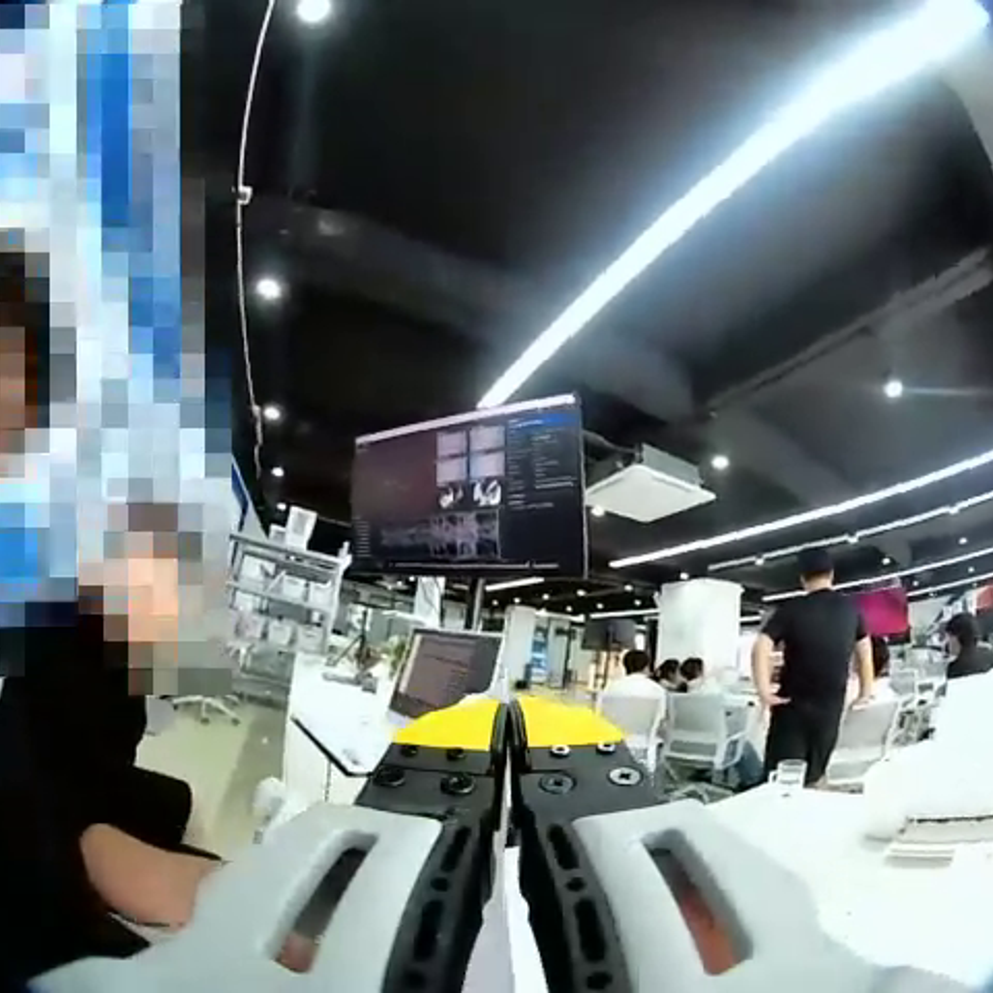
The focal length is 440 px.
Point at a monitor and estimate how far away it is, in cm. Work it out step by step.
Position in the image: (466, 495)
Endpoints: (469, 414), (469, 574)
Size in the image = 574 - 414 = 160 px
Real size ≈ 33.5 cm
Distance = focal length * real size / size in the image = 440 * 33.5 / 160 = 92.1 cm
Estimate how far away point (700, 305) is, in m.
2.13
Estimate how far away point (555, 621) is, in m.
4.94
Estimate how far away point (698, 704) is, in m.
2.56
